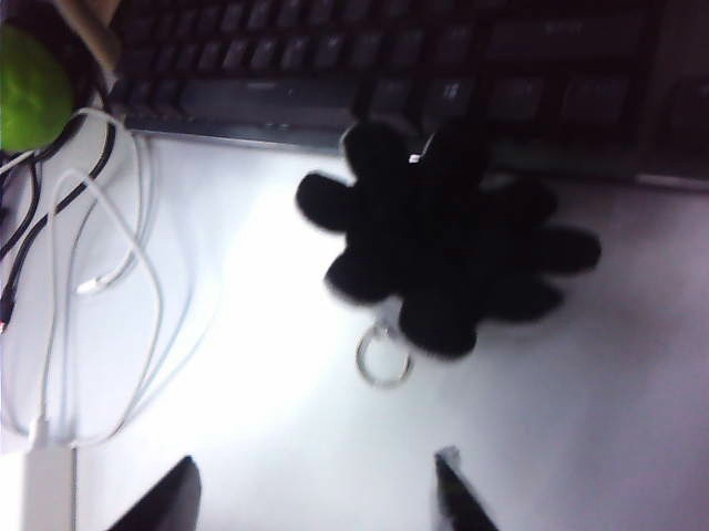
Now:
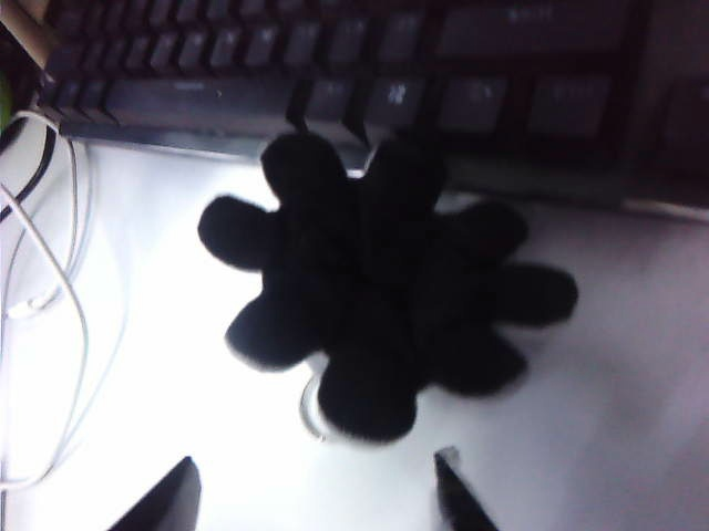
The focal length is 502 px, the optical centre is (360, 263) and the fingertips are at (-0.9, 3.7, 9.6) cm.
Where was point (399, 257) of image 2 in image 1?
[454, 222]
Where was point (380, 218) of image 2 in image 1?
[439, 192]
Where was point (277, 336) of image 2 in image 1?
[365, 280]
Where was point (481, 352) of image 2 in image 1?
[526, 291]
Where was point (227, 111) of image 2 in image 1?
[295, 106]
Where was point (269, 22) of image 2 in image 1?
[336, 31]
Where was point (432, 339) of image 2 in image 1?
[485, 284]
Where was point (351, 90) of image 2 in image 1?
[410, 88]
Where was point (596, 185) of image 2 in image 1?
[616, 162]
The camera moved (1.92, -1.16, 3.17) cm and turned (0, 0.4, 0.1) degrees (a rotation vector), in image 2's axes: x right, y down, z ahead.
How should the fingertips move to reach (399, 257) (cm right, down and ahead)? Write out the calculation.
In image 1: (454, 222)
Lens distortion: small
Corrected for the turn = (454, 222) rotated by (0, -0.4, -0.1) degrees = (450, 222)
Shift in x = 450 - 399 = 51 px
Pixels from centre = 450 - 360 = 90 px
Depth = (focal length × move right - pixels from centre × move ahead) / shift = (502 × 1.92 - 90 × 3.17) / 51 = (963.84 - 285.3) / 51 = 678.54 / 51 = 13.3 cm
Right of the camera = (x - centre x) × depth / focal length = (399 - 360) × 13.3 / 502 = 1.0 cm
Down from the camera = (y - centre y) × depth / focal length = (257 - 263) × 13.3 / 502 = -0.2 cm
From the fingertips = (right, down, depth) - fingertips = (1.0, -0.2, 13.3) - (-0.9, 3.7, 9.6) = (1.9, -3.9, 3.7) cm
Between the fingers? no
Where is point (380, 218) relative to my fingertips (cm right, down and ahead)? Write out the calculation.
In image 1: (439, 192)
Lens distortion: small
Corrected for the turn = (439, 192) rotated by (0, -0.4, -0.1) degrees = (435, 192)
Shift in x = 435 - 380 = 55 px
Pixels from centre = 435 - 360 = 75 px
Depth = (focal length × move right - pixels from centre × move ahead) / shift = (502 × 1.92 - 75 × 3.17) / 55 = (963.84 - 237.75) / 55 = 726.09 / 55 = 13.2 cm
Right of the camera = (x - centre x) × depth / focal length = (380 - 360) × 13.2 / 502 = 0.5 cm
Down from the camera = (y - centre y) × depth / focal length = (218 - 263) × 13.2 / 502 = -1.2 cm
From the fingertips = (right, down, depth) - fingertips = (0.5, -1.2, 13.2) - (-0.9, 3.7, 9.6) = (1.4, -4.9, 3.6) cm
Between the fingers? no
